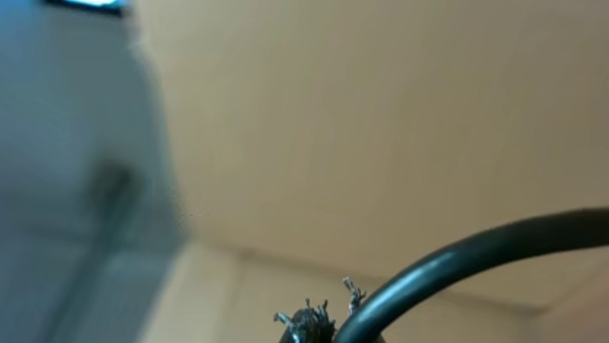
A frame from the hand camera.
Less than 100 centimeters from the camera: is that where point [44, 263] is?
No

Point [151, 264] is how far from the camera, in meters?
That's 3.125 meters.

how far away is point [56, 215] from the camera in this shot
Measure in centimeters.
The camera is 322.7 centimeters from point [56, 215].

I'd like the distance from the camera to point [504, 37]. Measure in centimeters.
I'd say 46.1 centimeters.

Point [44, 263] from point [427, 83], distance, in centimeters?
That's roughly 312.8 centimeters.

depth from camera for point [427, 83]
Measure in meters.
Looks like 0.527 meters.

